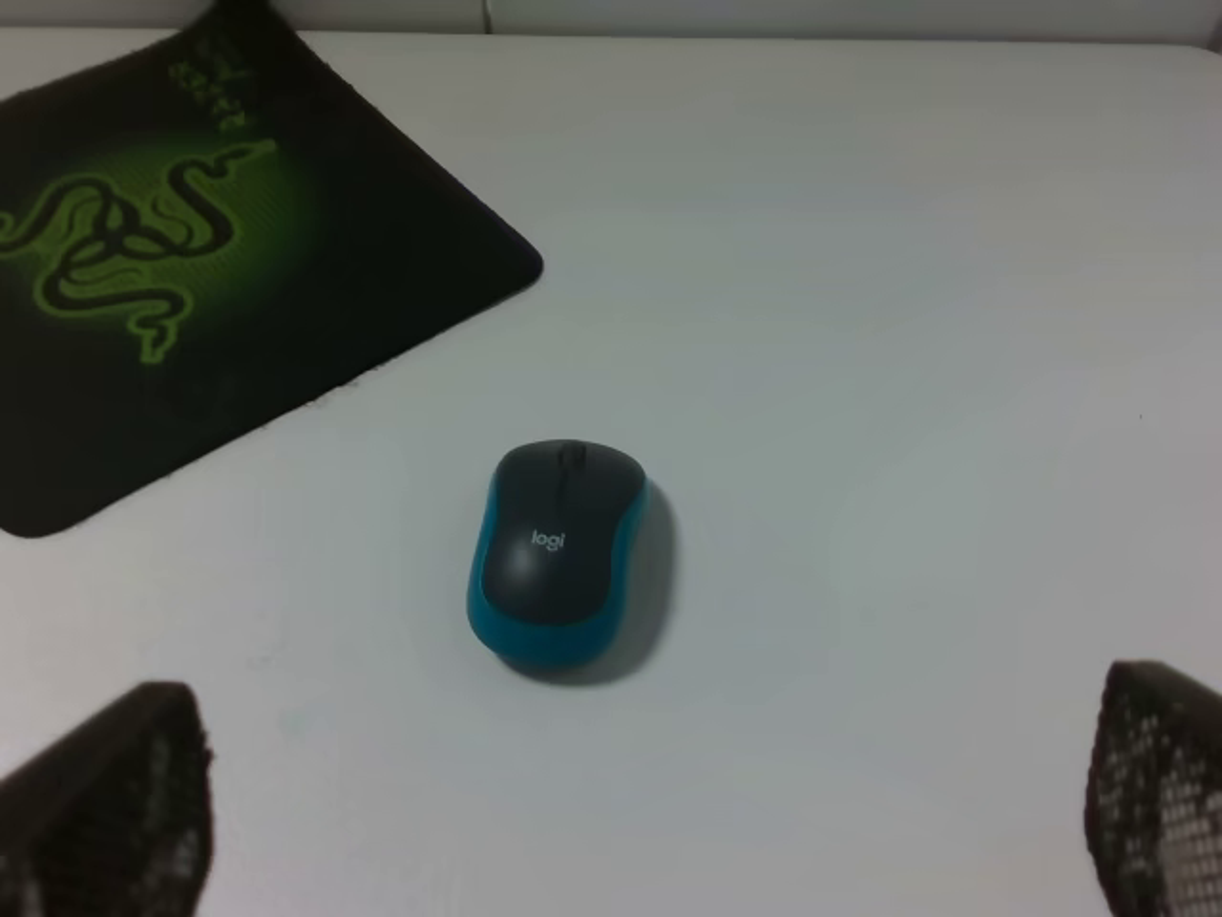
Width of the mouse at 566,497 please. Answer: About 5.1 cm, judging by the image.
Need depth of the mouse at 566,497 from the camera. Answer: I'd estimate 40.2 cm.
